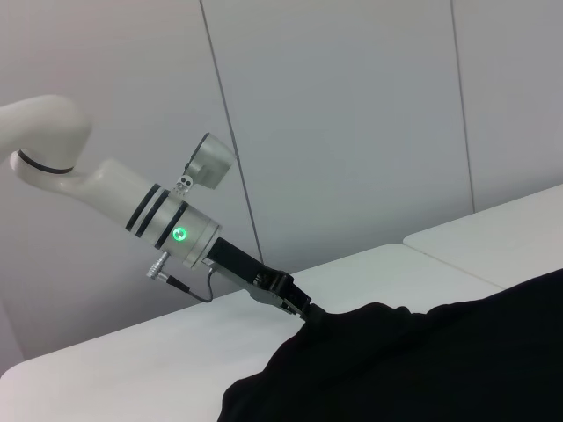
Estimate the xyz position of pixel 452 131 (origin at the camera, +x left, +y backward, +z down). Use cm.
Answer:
(-28.4, -91.9, -14.0)

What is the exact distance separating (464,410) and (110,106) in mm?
612

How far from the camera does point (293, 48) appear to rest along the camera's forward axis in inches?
32.28

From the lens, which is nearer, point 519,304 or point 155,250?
point 519,304

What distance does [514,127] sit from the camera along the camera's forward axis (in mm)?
944

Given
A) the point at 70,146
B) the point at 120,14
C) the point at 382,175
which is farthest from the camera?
the point at 382,175

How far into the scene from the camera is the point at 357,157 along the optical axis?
0.89 meters

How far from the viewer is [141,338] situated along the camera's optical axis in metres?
0.71

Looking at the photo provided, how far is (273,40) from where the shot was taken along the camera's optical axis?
810 millimetres

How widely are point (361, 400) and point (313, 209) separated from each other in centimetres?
45.0

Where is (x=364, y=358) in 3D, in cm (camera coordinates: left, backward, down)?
(-7.8, -53.9, 14.7)

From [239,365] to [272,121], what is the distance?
401 mm

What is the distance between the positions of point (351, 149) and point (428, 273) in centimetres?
26.5

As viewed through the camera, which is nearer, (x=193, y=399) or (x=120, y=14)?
(x=193, y=399)

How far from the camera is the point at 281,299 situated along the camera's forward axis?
1.902 ft

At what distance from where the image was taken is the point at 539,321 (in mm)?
544

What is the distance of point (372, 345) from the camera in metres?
0.56

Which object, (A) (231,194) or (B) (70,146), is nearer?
(B) (70,146)

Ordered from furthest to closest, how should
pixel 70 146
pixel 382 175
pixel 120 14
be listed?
pixel 382 175
pixel 120 14
pixel 70 146

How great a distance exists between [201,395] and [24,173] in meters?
0.28

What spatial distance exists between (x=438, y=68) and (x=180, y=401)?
2.145ft

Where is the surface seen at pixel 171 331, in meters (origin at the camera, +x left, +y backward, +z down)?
(0.153, -0.709, 0.158)

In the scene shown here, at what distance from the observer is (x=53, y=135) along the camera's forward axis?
49.3 cm
